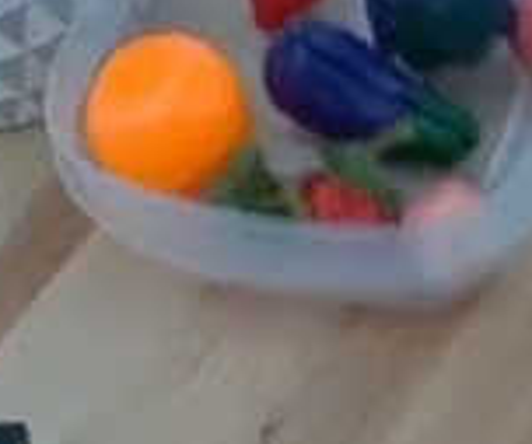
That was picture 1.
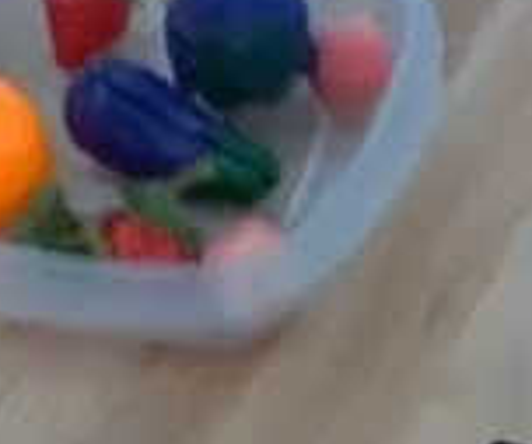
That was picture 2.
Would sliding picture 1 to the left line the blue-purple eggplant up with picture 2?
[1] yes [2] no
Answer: [1] yes
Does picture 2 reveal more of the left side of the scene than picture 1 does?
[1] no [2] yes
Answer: [1] no
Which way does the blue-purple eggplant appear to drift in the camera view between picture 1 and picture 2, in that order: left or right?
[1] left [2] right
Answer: [1] left
